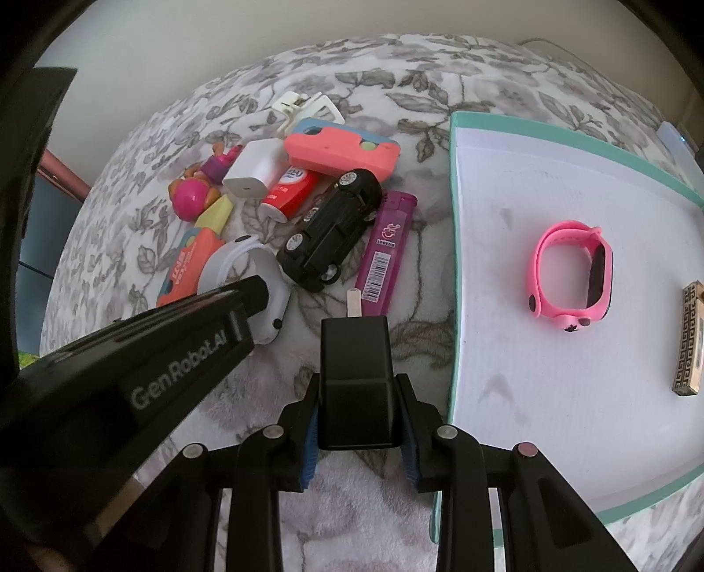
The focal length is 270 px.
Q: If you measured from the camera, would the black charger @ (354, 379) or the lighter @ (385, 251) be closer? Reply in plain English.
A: Between the lighter @ (385, 251) and the black charger @ (354, 379), the nearer to the camera turns out to be the black charger.
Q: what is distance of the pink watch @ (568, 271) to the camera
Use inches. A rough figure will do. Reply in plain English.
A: Measured from the camera, the pink watch @ (568, 271) is 5 in away.
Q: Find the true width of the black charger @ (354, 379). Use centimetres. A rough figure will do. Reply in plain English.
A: The width of the black charger @ (354, 379) is 3 cm.
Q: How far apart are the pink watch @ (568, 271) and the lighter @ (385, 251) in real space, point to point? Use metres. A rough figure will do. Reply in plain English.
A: The segment joining the pink watch @ (568, 271) and the lighter @ (385, 251) has a length of 0.11 m.
